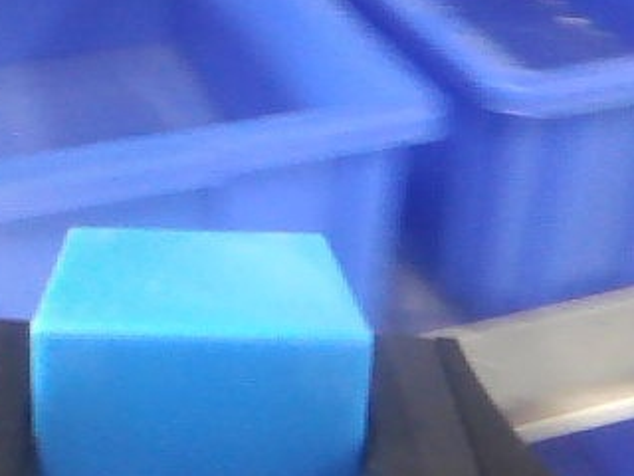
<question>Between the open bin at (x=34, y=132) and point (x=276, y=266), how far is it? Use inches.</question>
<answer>Around 25.4 inches</answer>
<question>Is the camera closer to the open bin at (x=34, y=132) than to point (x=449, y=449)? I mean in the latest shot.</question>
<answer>No</answer>
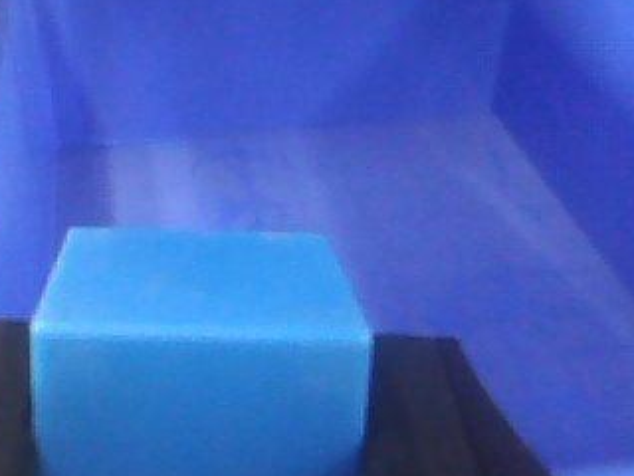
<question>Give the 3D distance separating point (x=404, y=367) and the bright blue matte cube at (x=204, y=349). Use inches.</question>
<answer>Around 0.9 inches</answer>
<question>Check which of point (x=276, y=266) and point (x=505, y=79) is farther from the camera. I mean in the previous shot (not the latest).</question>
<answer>Point (x=505, y=79)</answer>
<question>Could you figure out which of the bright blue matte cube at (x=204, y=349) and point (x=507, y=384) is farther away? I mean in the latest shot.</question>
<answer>Point (x=507, y=384)</answer>
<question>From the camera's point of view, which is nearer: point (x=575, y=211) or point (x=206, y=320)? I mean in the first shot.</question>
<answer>Point (x=206, y=320)</answer>
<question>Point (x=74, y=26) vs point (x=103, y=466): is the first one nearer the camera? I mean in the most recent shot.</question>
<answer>No</answer>
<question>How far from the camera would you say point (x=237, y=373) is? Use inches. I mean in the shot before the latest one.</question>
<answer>Around 3.9 inches</answer>
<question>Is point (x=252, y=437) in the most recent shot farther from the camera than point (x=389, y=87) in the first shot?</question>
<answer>No</answer>
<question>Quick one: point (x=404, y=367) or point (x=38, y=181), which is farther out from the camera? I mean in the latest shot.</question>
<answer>Point (x=38, y=181)</answer>
